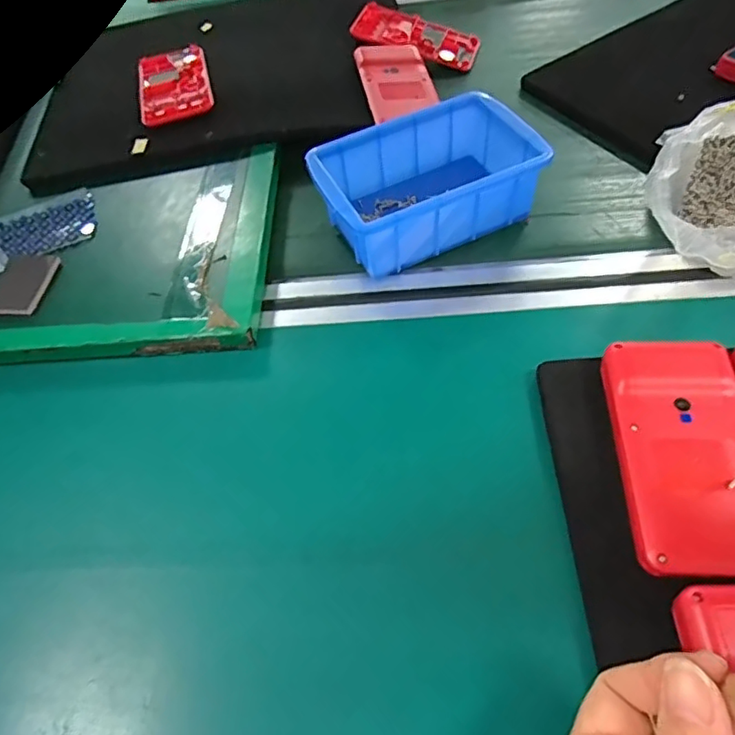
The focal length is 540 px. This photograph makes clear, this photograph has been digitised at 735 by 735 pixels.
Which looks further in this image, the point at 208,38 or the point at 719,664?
the point at 208,38

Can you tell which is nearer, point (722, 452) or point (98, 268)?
point (722, 452)

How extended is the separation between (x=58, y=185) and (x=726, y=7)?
2.193ft

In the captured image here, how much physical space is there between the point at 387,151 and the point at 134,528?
12.09 inches

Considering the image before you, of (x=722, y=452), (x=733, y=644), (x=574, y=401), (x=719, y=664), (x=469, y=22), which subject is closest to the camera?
(x=719, y=664)

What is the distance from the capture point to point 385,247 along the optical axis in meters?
0.352

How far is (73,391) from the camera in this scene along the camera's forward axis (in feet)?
1.135

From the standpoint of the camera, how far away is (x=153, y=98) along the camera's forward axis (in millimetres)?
478

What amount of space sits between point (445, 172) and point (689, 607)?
0.340 m

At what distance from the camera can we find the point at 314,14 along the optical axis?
54.9 centimetres

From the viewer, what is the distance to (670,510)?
248mm

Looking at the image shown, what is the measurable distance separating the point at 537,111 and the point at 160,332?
14.50 inches

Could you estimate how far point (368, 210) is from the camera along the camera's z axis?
1.340ft

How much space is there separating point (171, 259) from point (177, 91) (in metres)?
0.194

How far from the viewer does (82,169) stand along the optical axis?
0.444m

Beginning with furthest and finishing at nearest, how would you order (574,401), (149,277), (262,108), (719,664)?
1. (262,108)
2. (149,277)
3. (574,401)
4. (719,664)

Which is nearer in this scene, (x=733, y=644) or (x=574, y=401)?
(x=733, y=644)

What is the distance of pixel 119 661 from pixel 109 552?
5.8 cm

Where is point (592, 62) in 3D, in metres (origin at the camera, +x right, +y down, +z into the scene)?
(0.241, -0.327, 0.578)

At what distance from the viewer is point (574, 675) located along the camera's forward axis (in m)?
0.237

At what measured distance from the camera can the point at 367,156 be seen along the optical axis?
39.8 centimetres

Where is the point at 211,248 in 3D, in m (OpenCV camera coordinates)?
(-0.111, -0.084, 0.383)

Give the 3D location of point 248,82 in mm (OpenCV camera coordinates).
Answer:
(-104, -248, 470)
